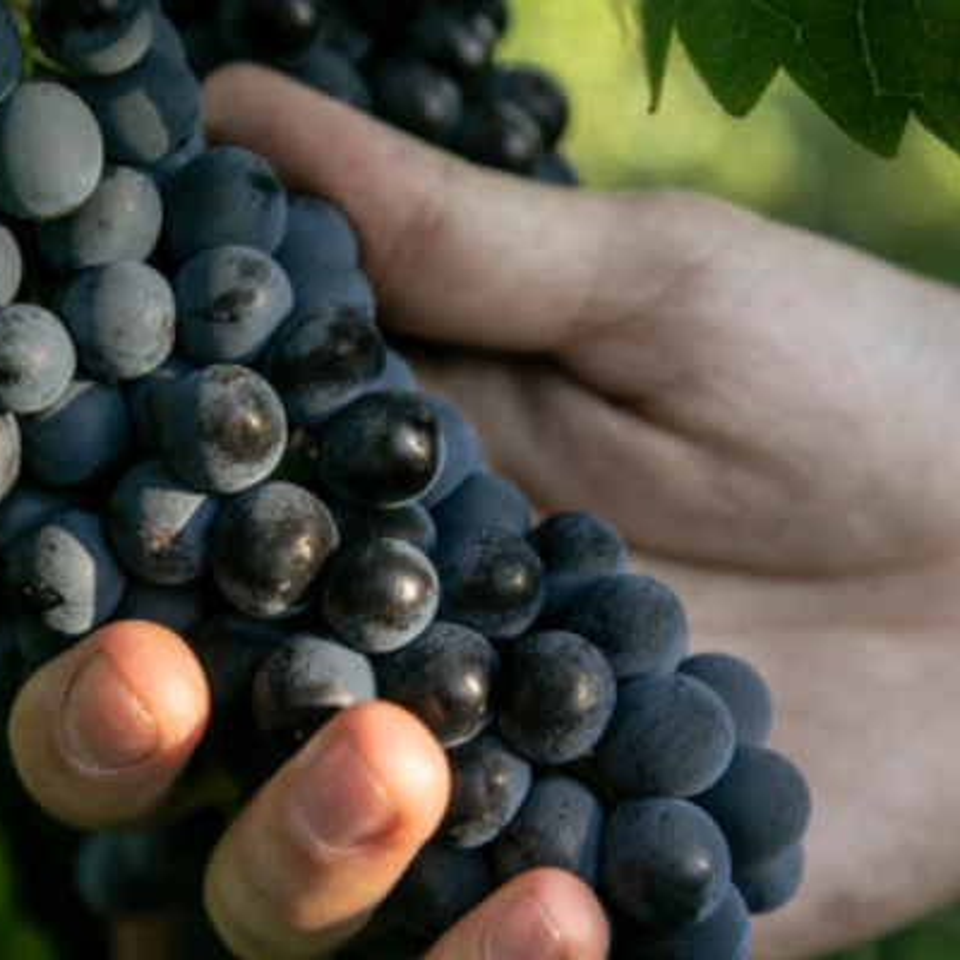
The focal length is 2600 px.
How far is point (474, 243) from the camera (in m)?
0.33
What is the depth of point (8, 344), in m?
0.27
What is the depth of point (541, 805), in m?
0.28
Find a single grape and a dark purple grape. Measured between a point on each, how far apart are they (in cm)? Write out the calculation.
Single grape: at (66, 579), depth ≈ 27.6 cm
Dark purple grape: at (663, 862), depth ≈ 26.9 cm
Gap across the image ≈ 6.9 cm
Depth gap = 27.6 − 26.9 = 0.7 cm
Total distance = √(gap across the image² + depth gap²) = √(6.9² + 0.7²) = 6.9 cm
